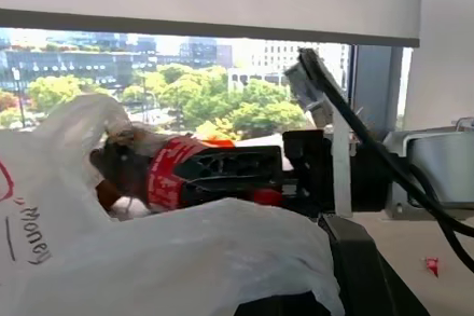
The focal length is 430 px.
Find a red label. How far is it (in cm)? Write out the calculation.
Pixel: (165, 184)
Edge pixels: (155, 207), (187, 137)
Size in the image = √((187 - 155)² + (207 - 137)²) = 77 px
Actual size ≈ 5.4 cm
Distance = focal length × actual size / size in the image = 430 × 5.4 / 77 = 30.2 cm
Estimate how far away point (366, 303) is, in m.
0.06
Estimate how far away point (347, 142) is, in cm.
24.7
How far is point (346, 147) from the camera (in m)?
0.25
